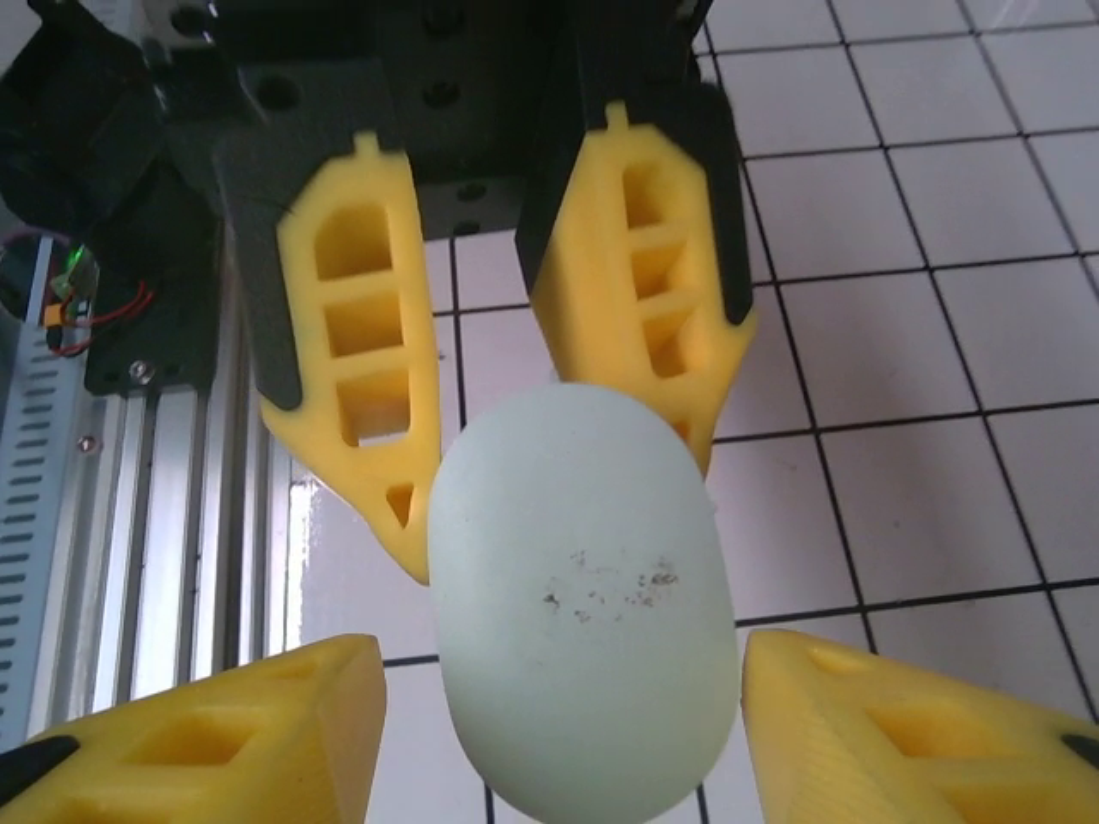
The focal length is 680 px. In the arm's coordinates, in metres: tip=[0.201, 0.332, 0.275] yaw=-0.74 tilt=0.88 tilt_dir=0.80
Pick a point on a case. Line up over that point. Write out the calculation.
Case: pixel (576, 634)
Where the gripper would land: (564, 669)
Offset right in the image: about 0.002 m
Offset up in the image: about 0.004 m
Image right, in the arm's axes = (cos(yaw), sin(yaw)) = (cos(-0.74), sin(-0.74)) = (0.738, -0.674)
Image up, in the arm's axes = (-sin(yaw), cos(yaw)) = (0.674, 0.738)
Move = offset right * image right + offset up * image up = 0.002 * (0.738, -0.674) + 0.004 * (0.674, 0.738) = (0.004, 0.002) m
New position = tip + move = (0.201, 0.332) + (0.004, 0.002) = (0.205, 0.334) m
Length of the move = sqrt(0.004^2 + 0.002^2) = 0.004 m
Lined up to begin with (within 0.02 m)? 0.004 < 0.02, so yes
